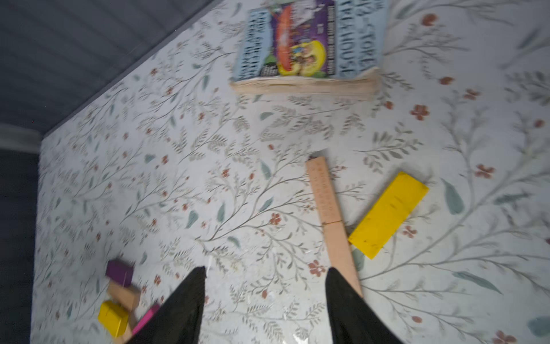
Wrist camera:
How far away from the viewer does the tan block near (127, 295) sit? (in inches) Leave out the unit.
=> 13.6
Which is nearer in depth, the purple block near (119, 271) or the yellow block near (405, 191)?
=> yellow block
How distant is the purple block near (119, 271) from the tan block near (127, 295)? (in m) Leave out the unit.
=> 0.044
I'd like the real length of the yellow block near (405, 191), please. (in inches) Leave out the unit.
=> 3.6
